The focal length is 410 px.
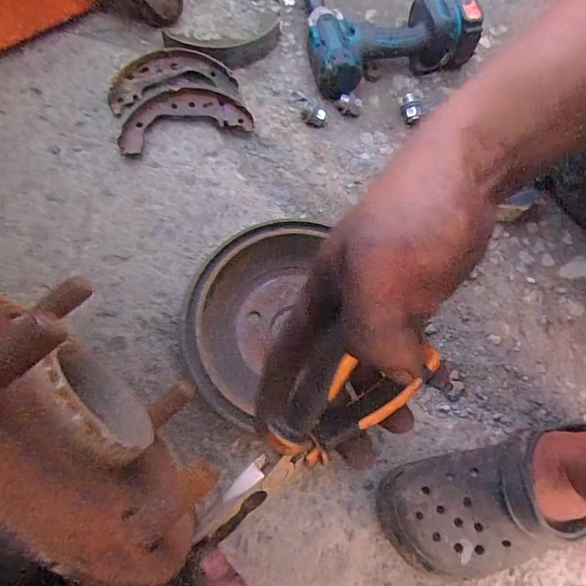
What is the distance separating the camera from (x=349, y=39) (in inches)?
22.24

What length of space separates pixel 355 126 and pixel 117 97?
32.9 centimetres

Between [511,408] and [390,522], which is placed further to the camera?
[511,408]

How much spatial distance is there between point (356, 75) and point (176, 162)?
0.936ft

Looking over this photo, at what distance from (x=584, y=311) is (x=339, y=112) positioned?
0.417m

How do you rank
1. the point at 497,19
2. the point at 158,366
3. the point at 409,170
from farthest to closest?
the point at 497,19 > the point at 158,366 > the point at 409,170

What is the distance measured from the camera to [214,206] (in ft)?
1.744

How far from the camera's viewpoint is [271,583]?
0.411 meters

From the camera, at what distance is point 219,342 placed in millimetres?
464

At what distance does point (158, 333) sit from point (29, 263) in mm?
186

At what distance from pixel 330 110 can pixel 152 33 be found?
28.6 centimetres

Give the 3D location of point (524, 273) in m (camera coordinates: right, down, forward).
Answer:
(0.293, -0.024, 0.522)

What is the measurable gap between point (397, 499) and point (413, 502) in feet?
0.047

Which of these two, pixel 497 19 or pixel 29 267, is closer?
pixel 29 267

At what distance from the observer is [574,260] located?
1.757 feet

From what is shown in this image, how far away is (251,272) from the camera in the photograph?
48.7cm

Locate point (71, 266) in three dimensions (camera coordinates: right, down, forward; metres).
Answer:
(-0.272, -0.032, 0.505)

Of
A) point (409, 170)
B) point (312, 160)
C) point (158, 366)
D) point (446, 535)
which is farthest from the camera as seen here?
point (312, 160)

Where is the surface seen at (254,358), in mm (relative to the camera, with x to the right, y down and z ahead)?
(-44, 74, 468)

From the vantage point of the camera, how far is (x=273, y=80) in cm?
60.3

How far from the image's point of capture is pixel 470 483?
1.288 feet

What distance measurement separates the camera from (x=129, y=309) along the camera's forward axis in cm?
48.8

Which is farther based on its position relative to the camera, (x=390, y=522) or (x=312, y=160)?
(x=312, y=160)
